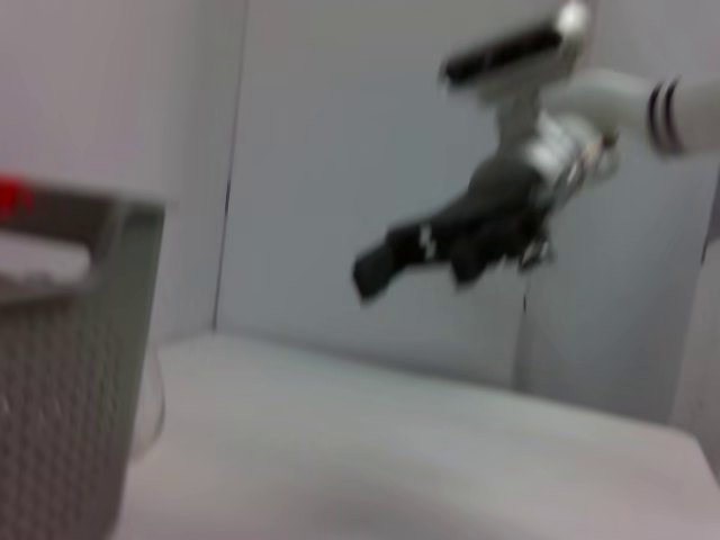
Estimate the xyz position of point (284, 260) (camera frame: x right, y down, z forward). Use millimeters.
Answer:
(-89, -19, 887)

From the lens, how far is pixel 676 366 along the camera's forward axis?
0.795 meters

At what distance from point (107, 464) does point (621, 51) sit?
2.283 ft

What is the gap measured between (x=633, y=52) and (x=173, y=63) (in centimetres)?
50.6

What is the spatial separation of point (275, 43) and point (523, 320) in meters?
0.461

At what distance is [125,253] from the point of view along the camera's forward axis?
0.324 metres

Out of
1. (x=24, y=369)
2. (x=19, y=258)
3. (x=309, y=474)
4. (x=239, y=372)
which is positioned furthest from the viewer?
(x=239, y=372)

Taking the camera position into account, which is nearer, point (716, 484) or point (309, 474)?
point (309, 474)

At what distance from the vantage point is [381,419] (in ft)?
2.259

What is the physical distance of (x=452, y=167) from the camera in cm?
81.8

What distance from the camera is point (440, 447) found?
0.628 metres

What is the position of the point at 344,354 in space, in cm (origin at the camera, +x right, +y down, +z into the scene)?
(-1.0, 10.3, 87.9)

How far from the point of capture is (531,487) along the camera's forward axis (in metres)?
0.558

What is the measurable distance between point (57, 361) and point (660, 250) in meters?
0.687

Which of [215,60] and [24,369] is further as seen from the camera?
[215,60]

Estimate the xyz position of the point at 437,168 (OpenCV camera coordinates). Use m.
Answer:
(0.101, -0.128, 0.823)

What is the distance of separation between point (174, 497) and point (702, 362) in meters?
0.654

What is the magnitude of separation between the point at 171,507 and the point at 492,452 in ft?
0.998

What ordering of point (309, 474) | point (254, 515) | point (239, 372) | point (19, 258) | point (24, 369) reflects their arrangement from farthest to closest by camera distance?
point (239, 372) → point (19, 258) → point (309, 474) → point (254, 515) → point (24, 369)

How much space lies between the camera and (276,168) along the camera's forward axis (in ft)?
2.876

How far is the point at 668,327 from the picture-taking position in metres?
0.792

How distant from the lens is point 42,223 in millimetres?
424

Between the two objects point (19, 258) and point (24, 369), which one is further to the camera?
point (19, 258)
